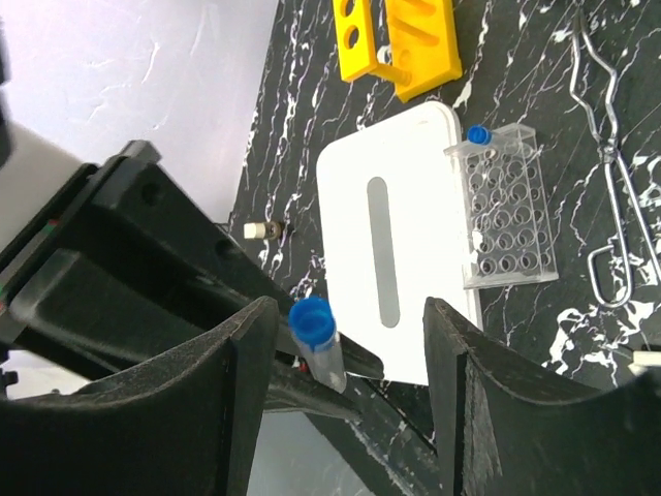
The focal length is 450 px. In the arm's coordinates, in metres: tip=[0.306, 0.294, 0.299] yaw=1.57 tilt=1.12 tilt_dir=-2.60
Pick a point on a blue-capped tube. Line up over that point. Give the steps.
Blue-capped tube: pixel (311, 319)
Spot straight below the gripper: (348, 305)
Error right in the picture ≈ 0.005 m (measured parallel to the ground, though from here the point appears left of the landing spot)
Error up in the picture ≈ -0.002 m
Picture right, in the arm's axes = (cos(yaw), sin(yaw)) = (cos(1.57), sin(1.57)) = (0.001, 1.000)
Picture up, in the arm's axes = (-sin(yaw), cos(yaw)) = (-1.000, 0.001)
Move = error right × picture right + error up × picture up = 0.005 × (0.001, 1.000) + (-0.002) × (-1.000, 0.001) = (0.002, 0.005) m
Goal = tip + move = (0.306, 0.294) + (0.002, 0.005) = (0.308, 0.299) m
Length of the move = √(0.002² + 0.005²) = 0.005 m
Lined up before moving (within 0.02 m)? 0.005 < 0.02, so yes
